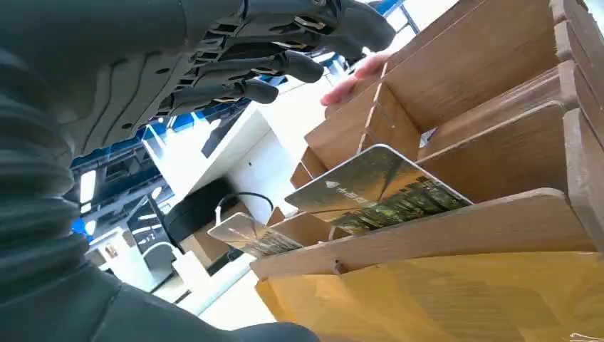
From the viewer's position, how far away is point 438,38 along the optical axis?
0.660 ft

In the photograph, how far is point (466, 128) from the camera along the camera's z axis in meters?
0.216

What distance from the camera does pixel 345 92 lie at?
0.295 m

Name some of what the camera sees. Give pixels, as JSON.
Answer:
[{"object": "card holder", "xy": [492, 154]}]

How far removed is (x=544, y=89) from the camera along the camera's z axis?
186 millimetres

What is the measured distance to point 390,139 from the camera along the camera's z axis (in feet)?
0.680

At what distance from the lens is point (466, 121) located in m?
0.220
